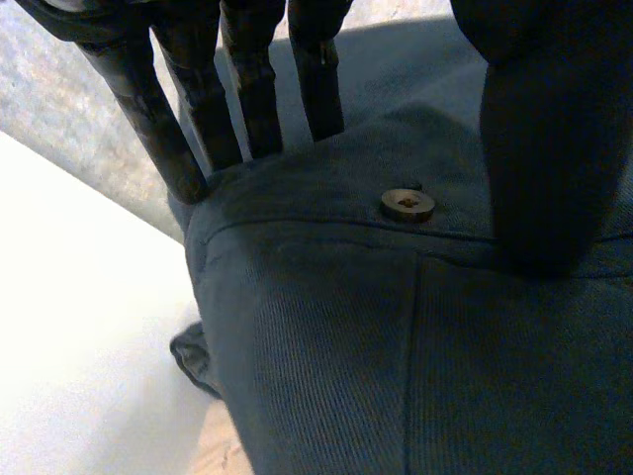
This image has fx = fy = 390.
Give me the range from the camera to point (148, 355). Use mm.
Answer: That's 376 mm.
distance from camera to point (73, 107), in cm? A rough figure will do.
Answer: Close to 44 cm.
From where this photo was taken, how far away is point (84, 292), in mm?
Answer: 363 mm.
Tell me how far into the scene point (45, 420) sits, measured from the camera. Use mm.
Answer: Approximately 313 mm.
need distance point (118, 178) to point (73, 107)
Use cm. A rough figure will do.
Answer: Looks like 9 cm.
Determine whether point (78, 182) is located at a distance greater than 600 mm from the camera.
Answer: No
